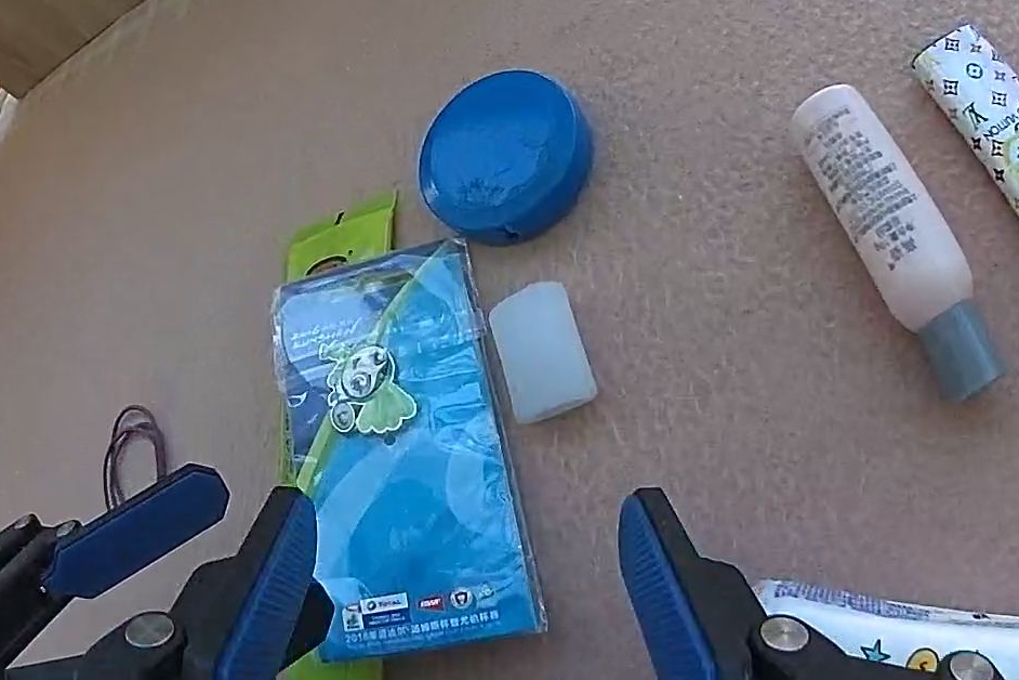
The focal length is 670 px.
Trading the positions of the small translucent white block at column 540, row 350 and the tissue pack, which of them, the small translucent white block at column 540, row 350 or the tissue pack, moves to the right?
the small translucent white block
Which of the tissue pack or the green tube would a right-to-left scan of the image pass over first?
the tissue pack
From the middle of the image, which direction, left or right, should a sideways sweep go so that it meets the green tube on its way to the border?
left
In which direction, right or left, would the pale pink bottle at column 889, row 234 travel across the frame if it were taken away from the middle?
right
